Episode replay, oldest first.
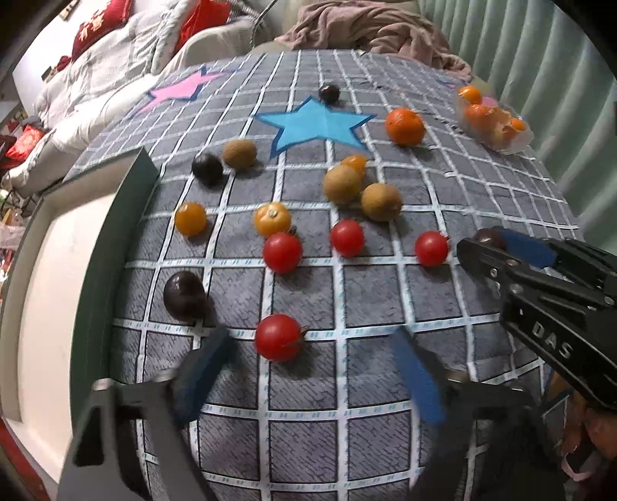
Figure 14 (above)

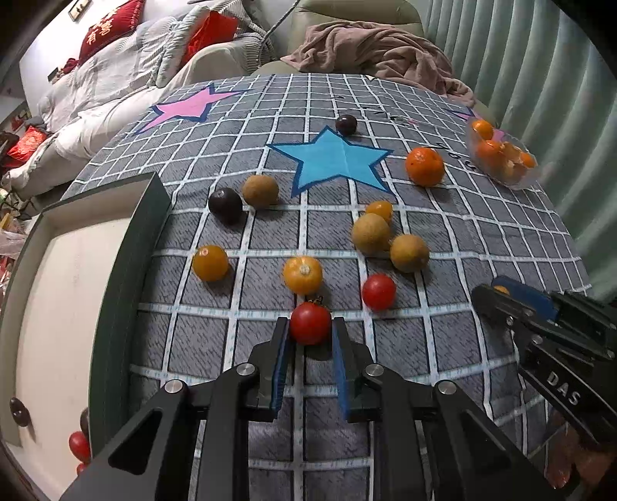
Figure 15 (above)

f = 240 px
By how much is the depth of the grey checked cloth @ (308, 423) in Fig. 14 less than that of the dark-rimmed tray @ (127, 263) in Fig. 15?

0.9 in

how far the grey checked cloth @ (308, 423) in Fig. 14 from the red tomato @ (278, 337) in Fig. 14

1.9 in

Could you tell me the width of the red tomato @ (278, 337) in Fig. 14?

0.9 in

